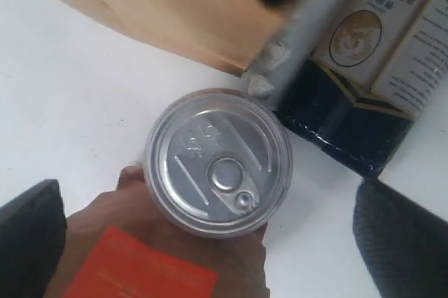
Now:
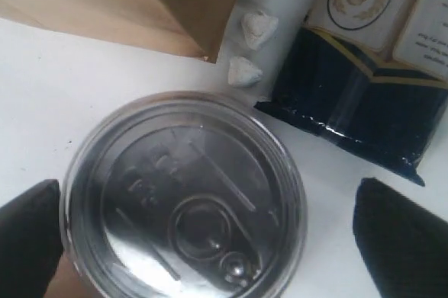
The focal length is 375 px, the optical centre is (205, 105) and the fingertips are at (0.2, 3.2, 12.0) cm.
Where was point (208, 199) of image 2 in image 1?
[233, 157]
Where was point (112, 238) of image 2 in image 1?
[170, 173]
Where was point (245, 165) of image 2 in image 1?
[259, 139]
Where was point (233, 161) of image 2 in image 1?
[251, 136]
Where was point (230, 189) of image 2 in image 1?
[248, 153]
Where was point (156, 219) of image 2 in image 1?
[200, 165]
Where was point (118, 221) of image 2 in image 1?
[175, 163]
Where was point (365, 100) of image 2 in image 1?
[347, 119]
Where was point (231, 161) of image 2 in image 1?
[250, 136]
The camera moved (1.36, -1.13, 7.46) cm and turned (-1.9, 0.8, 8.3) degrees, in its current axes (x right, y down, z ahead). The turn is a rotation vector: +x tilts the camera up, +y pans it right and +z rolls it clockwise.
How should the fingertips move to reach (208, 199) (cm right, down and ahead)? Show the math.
In image 1: (233, 157)
Lens distortion: small
Corrected for the turn = (233, 157) rotated by (1.9, -0.8, -8.3) degrees = (234, 140)
Parallax in y = 140 - 199 = -59 px
Pixels from centre = 140 - 105 = 35 px
Depth = (focal length * move down - pixels from centre * move ahead) / parallax = (375 * (-1.13) - 35 * 7.46) / (-59) = (-423.75 - 261.1) / (-59) = -684.85 / (-59) = 11.6 cm
Right of the camera = (x - centre x) * depth / focal length = (208 - 205) * 11.6 / 375 = 0.1 cm
Down from the camera = (y - centre y) * depth / focal length = (199 - 105) * 11.6 / 375 = 2.9 cm
Offset = (right, down, depth) - fingertips = (0.1, 2.9, 11.6) - (0.2, 3.2, 12.0) = (-0.1, -0.3, -0.4) cm
Between the fingers? yes
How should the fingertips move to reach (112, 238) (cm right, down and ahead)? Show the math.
In image 1: (170, 173)
Lens distortion: small
Corrected for the turn = (170, 173) rotated by (1.9, -0.8, -8.3) degrees = (174, 165)
Parallax in y = 165 - 238 = -73 px
Pixels from centre = 165 - 105 = 60 px
Depth = (focal length * move down - pixels from centre * move ahead) / parallax = (375 * (-1.13) - 60 * 7.46) / (-73) = (-423.75 - 447.6) / (-73) = -871.35 / (-73) = 11.9 cm
Right of the camera = (x - centre x) * depth / focal length = (112 - 205) * 11.9 / 375 = -3.0 cm
Down from the camera = (y - centre y) * depth / focal length = (238 - 105) * 11.9 / 375 = 4.2 cm
Offset = (right, down, depth) - fingertips = (-3.0, 4.2, 11.9) - (0.2, 3.2, 12.0) = (-3.2, 1.0, -0.1) cm
Between the fingers? maybe
